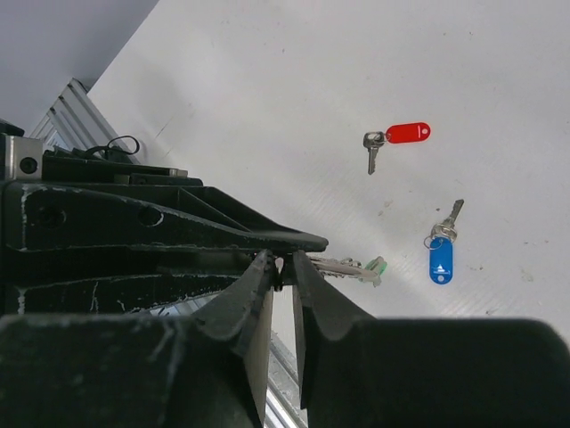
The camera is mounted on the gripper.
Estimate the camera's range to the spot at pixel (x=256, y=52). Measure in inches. Approximately 19.9 in.
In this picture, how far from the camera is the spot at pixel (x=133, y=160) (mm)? Its depth is about 564 mm.
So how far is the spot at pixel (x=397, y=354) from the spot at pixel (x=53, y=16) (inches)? 30.0 in
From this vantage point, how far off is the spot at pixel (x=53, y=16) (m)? 0.577 m or so.
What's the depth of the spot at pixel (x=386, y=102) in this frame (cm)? About 41.6 cm from the camera.
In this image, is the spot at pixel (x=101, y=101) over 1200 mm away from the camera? No.
